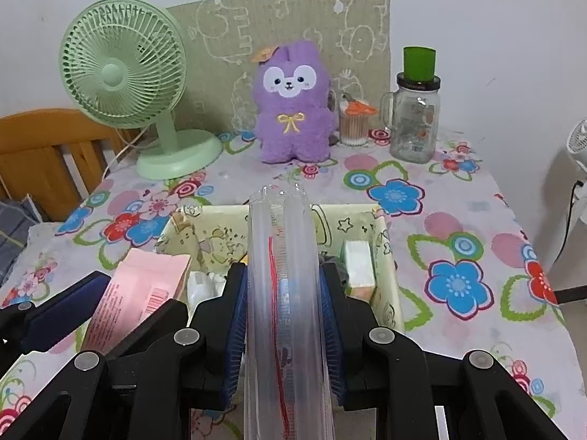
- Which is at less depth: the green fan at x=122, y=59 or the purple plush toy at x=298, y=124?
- The green fan
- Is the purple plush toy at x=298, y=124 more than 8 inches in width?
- No
